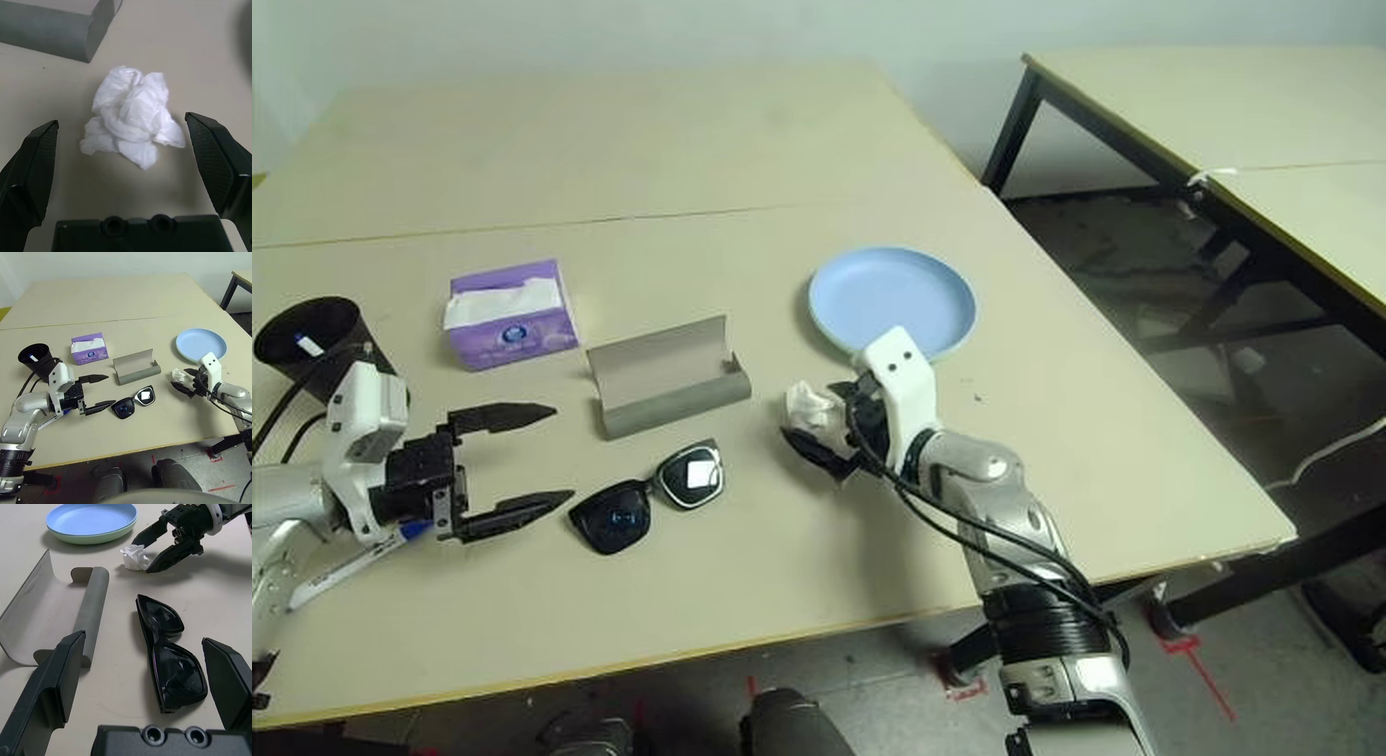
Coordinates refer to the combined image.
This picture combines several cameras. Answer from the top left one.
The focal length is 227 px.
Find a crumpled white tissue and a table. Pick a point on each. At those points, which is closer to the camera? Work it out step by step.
Crumpled white tissue: at (130, 116), depth: about 11.7 cm
Table: at (199, 44), depth: about 17.0 cm
Compare the depths: 11.7 < 17.0
Answer: crumpled white tissue
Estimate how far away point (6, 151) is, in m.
0.137
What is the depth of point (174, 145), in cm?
13.0
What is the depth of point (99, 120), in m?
0.133
